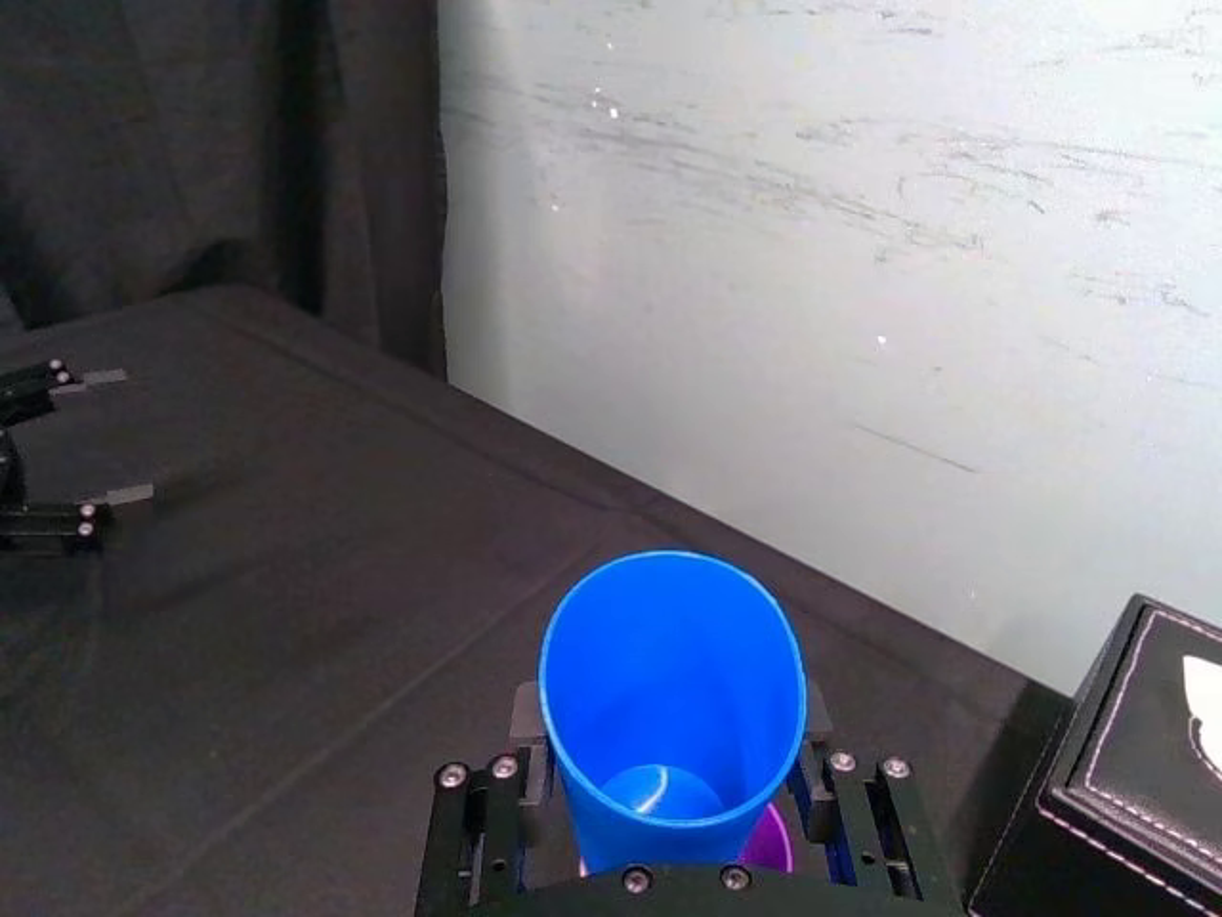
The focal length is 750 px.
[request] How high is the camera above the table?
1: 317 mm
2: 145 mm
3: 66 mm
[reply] 1
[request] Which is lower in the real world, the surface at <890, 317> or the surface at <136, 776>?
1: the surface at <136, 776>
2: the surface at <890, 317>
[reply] 1
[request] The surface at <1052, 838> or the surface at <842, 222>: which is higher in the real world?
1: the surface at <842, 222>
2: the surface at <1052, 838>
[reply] 1
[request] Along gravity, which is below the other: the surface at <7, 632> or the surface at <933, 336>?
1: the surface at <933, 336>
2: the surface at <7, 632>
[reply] 2
